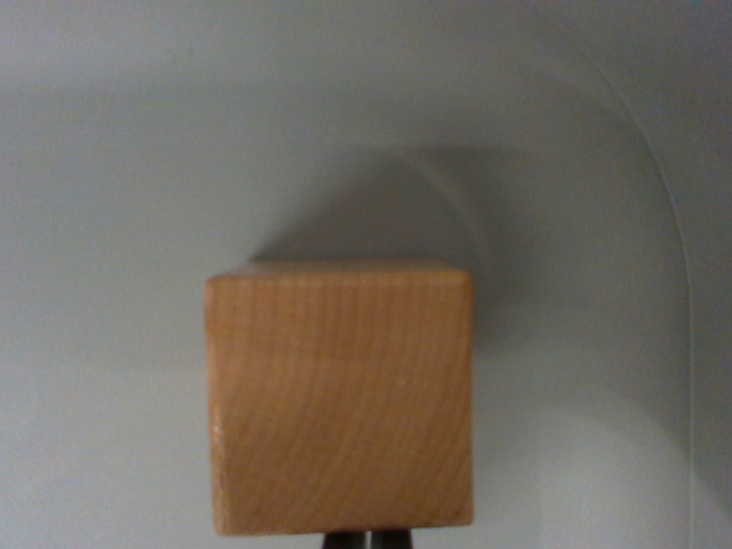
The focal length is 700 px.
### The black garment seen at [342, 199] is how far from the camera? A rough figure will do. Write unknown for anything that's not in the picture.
unknown

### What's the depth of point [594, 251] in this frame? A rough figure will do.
Approx. 16 centimetres.

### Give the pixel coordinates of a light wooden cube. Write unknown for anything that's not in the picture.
[340, 400]

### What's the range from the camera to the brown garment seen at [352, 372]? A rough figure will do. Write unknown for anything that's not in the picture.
unknown

